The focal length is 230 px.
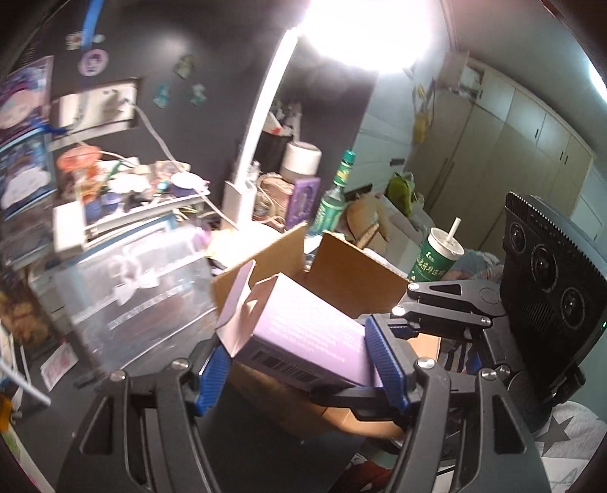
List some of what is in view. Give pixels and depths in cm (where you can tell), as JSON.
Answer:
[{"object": "cluttered desk", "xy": [125, 265], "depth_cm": 23.6}, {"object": "cluttered bench", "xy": [57, 402]}, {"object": "purple carton", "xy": [303, 334], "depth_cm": 9.8}]

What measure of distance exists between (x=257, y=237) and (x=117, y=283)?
32.4 cm

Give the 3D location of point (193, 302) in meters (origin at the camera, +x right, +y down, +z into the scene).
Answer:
(-0.164, 0.070, 0.318)

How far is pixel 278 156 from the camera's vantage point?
22.03 inches

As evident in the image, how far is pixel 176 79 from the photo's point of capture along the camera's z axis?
0.972 ft

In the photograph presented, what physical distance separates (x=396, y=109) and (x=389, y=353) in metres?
1.479

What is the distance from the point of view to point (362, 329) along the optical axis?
0.394 feet

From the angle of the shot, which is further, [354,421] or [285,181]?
[285,181]

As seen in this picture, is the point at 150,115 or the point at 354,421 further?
the point at 150,115

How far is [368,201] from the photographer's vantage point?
39.52 inches

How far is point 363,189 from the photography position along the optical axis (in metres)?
1.074

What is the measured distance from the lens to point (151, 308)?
0.862ft

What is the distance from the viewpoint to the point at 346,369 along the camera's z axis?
9.8cm

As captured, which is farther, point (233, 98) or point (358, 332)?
point (233, 98)

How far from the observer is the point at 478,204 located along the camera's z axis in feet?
6.526

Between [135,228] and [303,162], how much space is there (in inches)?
15.82

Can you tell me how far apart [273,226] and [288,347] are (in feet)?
1.660

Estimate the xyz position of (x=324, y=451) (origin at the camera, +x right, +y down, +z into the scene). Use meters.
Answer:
(0.028, 0.253, 0.222)
